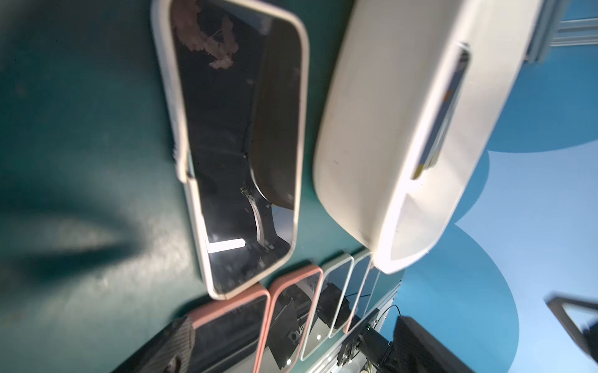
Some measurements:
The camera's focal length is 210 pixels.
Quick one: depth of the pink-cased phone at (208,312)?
approximately 141 millimeters

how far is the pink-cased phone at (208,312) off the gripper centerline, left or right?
left: 58 millimeters

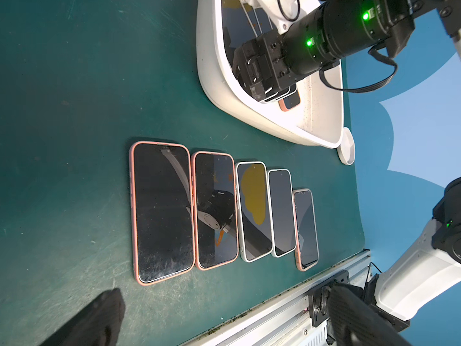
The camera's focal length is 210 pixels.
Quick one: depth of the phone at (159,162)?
approximately 254 millimeters

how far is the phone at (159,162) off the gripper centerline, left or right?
left: 80 millimeters

